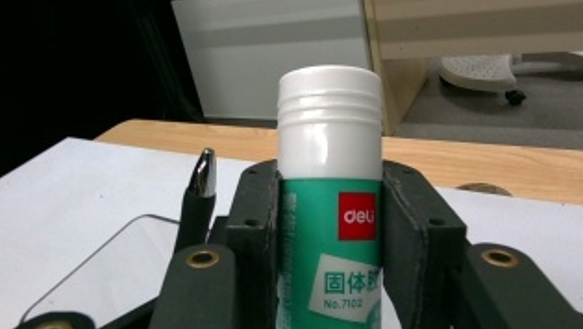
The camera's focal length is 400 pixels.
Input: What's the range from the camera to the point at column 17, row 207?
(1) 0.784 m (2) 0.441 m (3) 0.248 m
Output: (2) 0.441 m
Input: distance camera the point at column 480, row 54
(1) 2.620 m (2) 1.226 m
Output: (2) 1.226 m
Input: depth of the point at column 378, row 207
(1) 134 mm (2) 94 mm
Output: (2) 94 mm
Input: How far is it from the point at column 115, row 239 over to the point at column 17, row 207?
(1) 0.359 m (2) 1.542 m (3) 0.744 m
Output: (1) 0.359 m
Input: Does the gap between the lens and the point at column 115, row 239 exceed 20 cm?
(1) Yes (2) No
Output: (2) No
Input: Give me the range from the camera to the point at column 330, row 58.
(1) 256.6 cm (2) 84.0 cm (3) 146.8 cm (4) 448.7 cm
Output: (3) 146.8 cm
